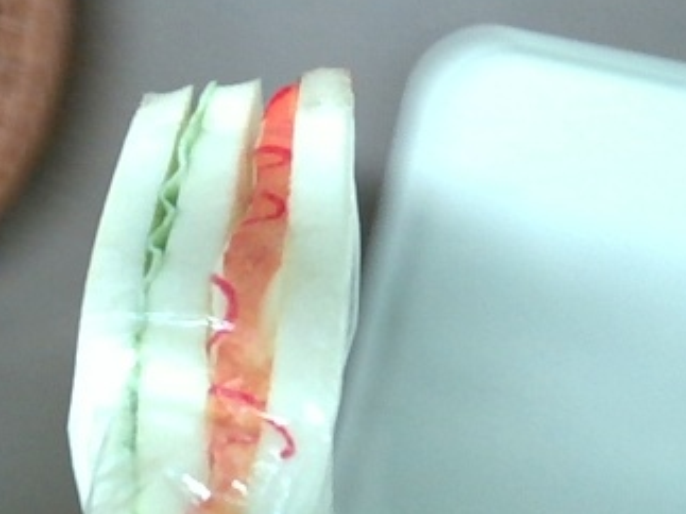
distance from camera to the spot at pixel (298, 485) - 12.0 centimeters
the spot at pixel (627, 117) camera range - 35.3 centimeters
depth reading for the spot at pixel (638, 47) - 34.7 centimeters
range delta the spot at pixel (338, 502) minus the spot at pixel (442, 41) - 5.5 centimeters
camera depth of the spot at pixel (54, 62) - 31.8 centimeters
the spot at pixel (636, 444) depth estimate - 38.8 centimeters
